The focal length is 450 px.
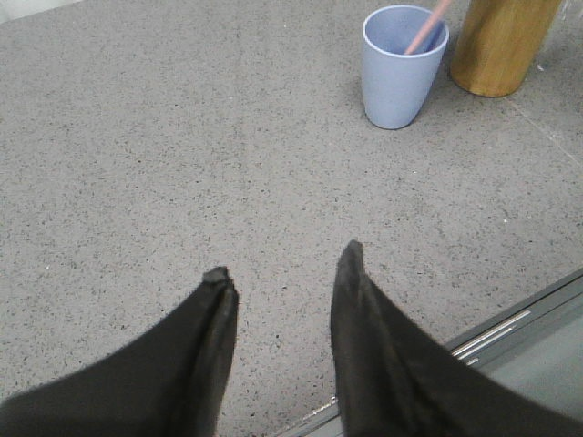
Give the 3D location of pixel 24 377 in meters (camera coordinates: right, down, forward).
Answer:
(-0.211, 0.141, 0.354)

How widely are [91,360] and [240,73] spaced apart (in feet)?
1.162

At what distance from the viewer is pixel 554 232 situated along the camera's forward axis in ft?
1.326

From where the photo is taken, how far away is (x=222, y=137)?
1.611 feet

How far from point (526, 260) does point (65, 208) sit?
434 millimetres

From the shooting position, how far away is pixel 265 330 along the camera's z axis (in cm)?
36.6

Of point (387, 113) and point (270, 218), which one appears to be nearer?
point (270, 218)

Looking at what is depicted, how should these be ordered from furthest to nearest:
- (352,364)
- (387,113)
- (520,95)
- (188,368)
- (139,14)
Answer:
(139,14) → (520,95) → (387,113) → (352,364) → (188,368)

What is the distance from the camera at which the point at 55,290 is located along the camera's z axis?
396mm

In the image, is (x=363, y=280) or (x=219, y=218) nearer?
(x=363, y=280)

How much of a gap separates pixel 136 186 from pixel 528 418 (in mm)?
441

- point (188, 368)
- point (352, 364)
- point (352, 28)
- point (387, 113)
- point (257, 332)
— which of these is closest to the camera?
point (188, 368)

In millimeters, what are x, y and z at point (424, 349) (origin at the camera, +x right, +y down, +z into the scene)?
(23, 27, 80)

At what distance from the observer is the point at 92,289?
0.394m

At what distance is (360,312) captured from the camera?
101mm

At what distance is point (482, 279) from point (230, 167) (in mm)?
262

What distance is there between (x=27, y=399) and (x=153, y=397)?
16mm

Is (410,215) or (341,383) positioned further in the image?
(410,215)

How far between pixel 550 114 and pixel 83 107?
525mm

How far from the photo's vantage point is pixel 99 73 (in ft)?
1.847

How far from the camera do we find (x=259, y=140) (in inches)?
19.09

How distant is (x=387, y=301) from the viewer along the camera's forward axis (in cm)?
9.8

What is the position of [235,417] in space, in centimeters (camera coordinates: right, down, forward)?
(-4.2, 16.1, 33.0)
